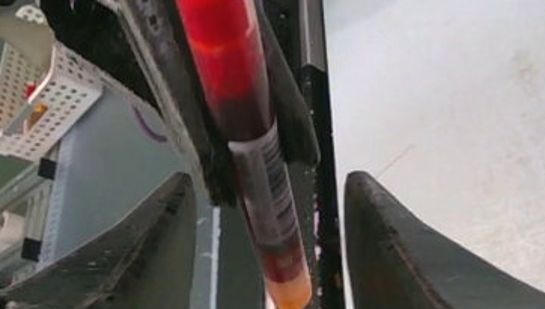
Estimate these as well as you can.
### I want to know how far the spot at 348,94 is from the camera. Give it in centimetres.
Around 53.6 centimetres.

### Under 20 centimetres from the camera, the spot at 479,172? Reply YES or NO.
NO.

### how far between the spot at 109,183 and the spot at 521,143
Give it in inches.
Around 21.2 inches.

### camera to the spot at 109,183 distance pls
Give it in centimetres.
Around 80.4 centimetres.

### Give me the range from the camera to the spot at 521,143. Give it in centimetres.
Around 40.1 centimetres.

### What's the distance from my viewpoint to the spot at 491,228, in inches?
Around 15.7 inches.

